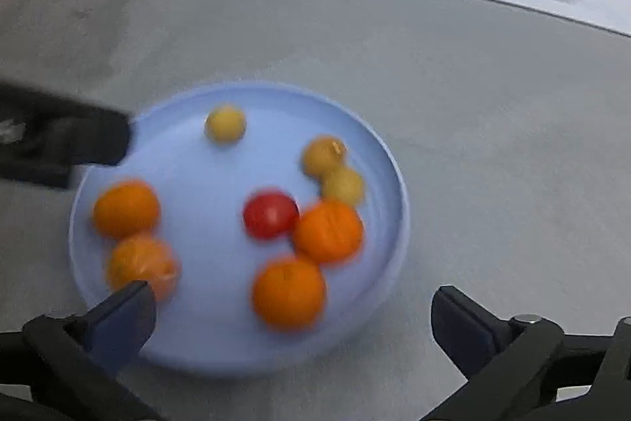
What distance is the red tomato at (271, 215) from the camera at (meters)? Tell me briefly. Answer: The red tomato at (271, 215) sits 0.267 m from the camera.
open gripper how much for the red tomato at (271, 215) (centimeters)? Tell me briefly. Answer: The estimated width of the red tomato at (271, 215) is 3.1 cm.
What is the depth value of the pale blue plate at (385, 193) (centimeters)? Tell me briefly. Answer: The depth of the pale blue plate at (385, 193) is 27.7 cm.
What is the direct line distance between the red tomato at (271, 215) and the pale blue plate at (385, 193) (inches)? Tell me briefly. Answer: From the red tomato at (271, 215) to the pale blue plate at (385, 193) it is 2.6 in.
